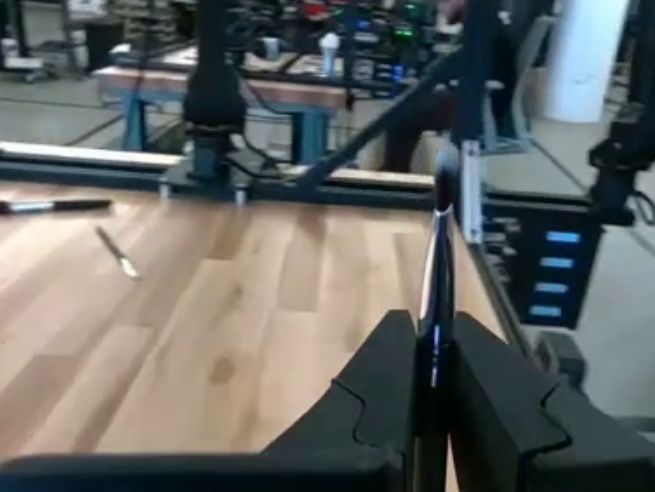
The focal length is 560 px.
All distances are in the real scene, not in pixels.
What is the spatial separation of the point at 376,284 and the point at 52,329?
12.25 inches

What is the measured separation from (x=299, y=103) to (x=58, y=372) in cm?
151.4

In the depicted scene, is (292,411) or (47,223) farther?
(47,223)

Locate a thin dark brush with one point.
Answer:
(436, 258)

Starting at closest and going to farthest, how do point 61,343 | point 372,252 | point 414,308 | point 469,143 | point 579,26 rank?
point 61,343, point 414,308, point 372,252, point 469,143, point 579,26

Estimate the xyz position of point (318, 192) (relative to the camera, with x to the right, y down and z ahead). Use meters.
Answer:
(-0.010, -0.079, 0.832)

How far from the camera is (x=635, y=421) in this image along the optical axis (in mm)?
1723

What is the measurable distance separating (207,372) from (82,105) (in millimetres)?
4917

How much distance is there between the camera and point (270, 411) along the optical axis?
16.76 inches

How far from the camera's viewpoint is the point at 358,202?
32.99 inches

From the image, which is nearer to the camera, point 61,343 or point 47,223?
point 61,343

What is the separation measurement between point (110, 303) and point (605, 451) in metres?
0.551

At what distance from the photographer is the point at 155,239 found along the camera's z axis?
2.275 feet

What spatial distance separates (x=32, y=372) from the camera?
0.455 meters

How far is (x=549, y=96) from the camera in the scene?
5281 millimetres

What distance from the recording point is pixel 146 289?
0.582 meters

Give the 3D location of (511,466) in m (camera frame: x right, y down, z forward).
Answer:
(0.021, 0.025, 0.062)

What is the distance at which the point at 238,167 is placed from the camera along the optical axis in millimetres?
856
